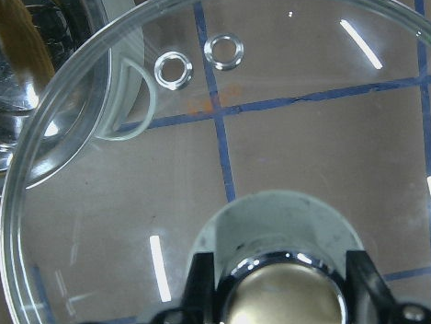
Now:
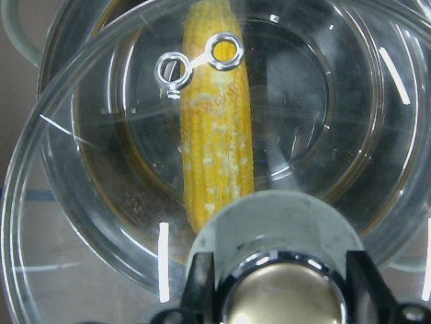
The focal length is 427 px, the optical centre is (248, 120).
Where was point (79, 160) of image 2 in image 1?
out of view
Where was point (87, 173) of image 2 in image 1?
out of view
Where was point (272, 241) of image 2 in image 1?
moved
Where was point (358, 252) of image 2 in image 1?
on the gripper
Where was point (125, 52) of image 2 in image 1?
out of view
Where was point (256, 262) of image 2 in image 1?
moved
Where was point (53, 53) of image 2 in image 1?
out of view
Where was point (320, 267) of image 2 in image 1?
moved
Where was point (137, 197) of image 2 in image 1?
out of view
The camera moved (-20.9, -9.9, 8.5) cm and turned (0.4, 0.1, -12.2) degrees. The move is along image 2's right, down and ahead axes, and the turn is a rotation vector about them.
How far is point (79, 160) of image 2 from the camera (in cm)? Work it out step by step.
Same point in image 1: out of view, so can't triangulate
Estimated depth ≈ 24.0 cm
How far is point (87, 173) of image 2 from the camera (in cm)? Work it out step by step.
Same point in image 1: out of view, so can't triangulate
Estimated depth ≈ 24.5 cm
